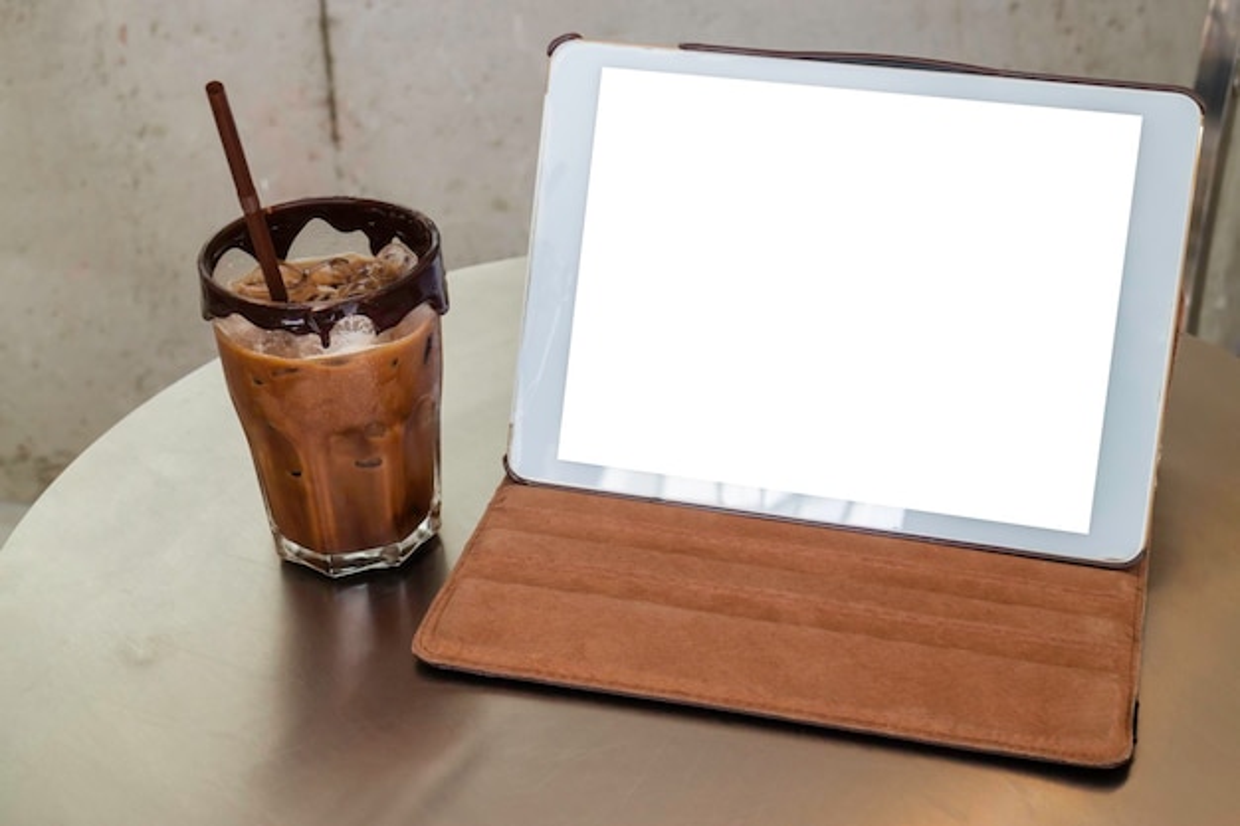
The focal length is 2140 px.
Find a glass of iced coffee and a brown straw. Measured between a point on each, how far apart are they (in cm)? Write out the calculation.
Glass of iced coffee: at (337, 377), depth ≈ 76.8 cm
Brown straw: at (246, 191), depth ≈ 77.1 cm
Gap in the image plane ≈ 7.5 cm
Depth gap = 77.1 − 76.8 = 0.3 cm
Distance = √(gap in the image plane² + depth gap²) = √(7.5² + 0.3²) = 7.5 cm
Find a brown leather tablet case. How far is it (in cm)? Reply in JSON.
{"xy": [795, 613], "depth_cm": 76.0}
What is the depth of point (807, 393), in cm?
80.6
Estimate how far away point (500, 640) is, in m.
0.750
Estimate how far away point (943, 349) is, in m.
0.793
